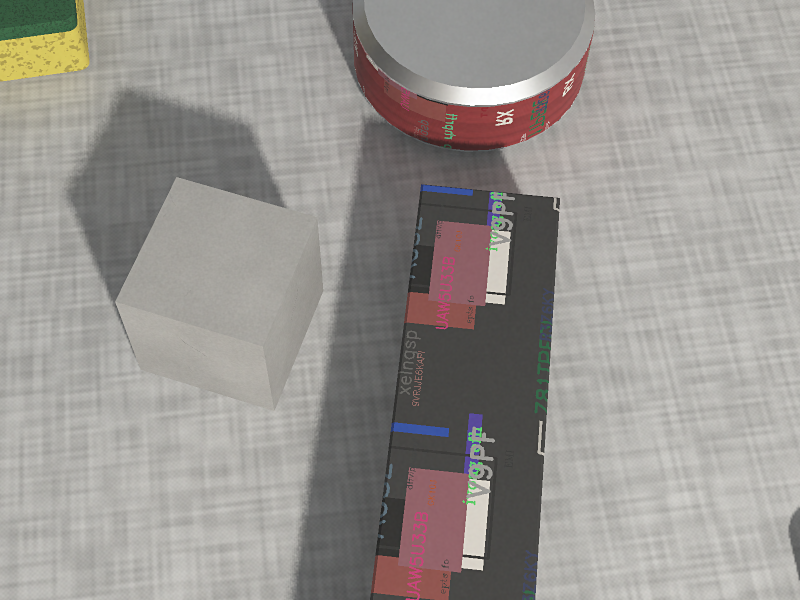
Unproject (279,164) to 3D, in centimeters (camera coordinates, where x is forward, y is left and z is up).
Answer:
(46.3, 4.3, 4.8)

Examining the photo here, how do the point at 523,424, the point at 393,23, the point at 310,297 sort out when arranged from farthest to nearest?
the point at 393,23, the point at 310,297, the point at 523,424

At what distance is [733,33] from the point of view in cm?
49.4

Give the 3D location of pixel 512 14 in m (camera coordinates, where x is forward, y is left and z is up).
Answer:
(0.452, -0.039, 0.099)

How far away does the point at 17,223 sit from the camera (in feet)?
1.476

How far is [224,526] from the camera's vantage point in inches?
15.71

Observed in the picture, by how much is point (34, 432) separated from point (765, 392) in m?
0.234

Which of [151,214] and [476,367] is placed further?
[151,214]

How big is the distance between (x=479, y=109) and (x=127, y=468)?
165mm

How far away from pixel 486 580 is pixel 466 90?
16.7cm

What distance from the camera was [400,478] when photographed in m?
0.370

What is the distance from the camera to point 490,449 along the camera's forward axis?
1.229 ft

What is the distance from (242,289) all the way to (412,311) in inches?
2.03

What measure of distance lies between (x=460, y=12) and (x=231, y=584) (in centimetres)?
20.7

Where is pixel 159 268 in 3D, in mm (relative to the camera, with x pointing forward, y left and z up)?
(389, 71, 9)

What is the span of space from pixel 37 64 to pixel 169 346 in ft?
0.450

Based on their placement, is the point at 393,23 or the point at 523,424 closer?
the point at 523,424

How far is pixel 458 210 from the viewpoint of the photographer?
41.3 cm

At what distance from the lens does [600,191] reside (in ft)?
1.506

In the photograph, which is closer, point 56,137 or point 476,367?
point 476,367

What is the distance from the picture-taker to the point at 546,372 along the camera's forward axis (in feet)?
1.268

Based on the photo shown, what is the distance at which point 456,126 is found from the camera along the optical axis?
0.449 meters

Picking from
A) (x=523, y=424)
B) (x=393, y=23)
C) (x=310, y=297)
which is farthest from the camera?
(x=393, y=23)
